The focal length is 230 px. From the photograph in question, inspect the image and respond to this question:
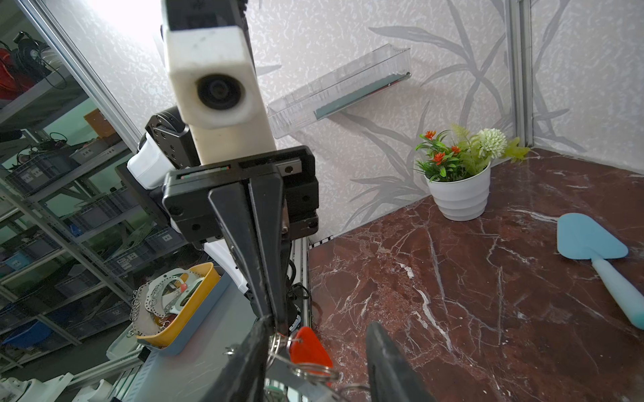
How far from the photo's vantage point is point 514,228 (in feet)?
1.517

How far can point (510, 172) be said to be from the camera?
59.7 cm

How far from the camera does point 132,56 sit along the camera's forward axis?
1.884 feet

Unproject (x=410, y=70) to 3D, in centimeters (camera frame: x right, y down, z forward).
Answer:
(22.0, -28.0, 51.2)

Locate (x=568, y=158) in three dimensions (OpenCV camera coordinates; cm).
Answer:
(61.7, -10.1, 54.8)

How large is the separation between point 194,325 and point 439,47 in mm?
968

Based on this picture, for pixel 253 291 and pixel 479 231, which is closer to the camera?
pixel 253 291

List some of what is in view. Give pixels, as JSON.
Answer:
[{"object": "red key", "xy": [309, 344]}]

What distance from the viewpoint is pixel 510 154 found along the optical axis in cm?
48.3

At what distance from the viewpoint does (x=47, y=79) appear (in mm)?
1601

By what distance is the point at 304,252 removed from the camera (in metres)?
0.723

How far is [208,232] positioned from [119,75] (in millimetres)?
687

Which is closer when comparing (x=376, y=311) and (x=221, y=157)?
(x=221, y=157)

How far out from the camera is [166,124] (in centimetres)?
23.4

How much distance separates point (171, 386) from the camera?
0.526 metres

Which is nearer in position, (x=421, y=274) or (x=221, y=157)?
(x=221, y=157)

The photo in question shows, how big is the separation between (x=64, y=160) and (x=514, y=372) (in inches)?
109.71

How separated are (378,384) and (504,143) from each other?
1.822ft
